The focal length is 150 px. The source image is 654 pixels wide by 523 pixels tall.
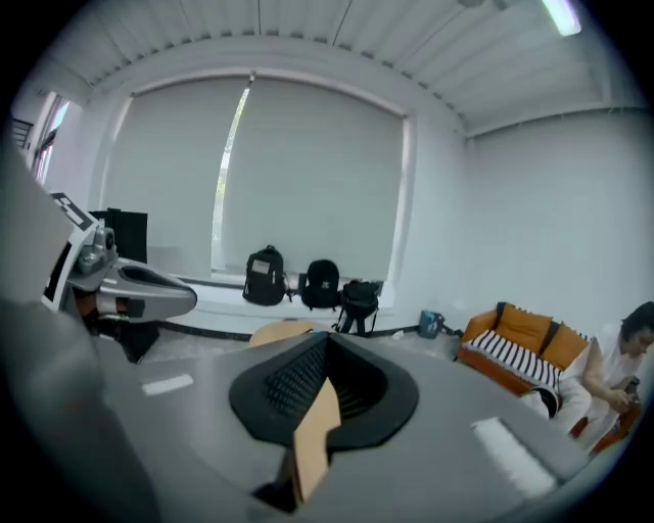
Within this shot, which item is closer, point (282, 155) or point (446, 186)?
point (282, 155)

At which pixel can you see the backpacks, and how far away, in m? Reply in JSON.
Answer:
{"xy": [267, 278], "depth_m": 1.176}

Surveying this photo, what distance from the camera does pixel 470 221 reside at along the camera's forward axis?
5.291 ft

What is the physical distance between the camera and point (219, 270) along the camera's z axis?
1.276 m

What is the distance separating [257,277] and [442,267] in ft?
6.744

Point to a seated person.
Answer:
(624, 367)

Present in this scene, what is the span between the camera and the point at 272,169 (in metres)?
1.227

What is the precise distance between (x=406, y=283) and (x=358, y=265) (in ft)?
1.883

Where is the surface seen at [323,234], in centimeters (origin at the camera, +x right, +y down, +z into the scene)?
(-5.9, -22.5, 143.9)

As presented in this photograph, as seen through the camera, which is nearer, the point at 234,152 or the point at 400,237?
the point at 234,152

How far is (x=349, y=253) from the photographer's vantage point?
1.528 m

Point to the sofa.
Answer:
(521, 336)

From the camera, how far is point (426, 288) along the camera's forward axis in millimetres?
1667

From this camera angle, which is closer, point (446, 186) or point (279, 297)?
point (279, 297)

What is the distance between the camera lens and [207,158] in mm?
1060

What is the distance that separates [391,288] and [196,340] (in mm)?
1996

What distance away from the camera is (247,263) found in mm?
1191

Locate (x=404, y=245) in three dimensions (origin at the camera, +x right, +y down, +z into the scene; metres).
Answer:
(0.772, -0.132, 1.512)

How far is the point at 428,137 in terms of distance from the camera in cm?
133.1

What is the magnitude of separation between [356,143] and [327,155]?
0.347 meters
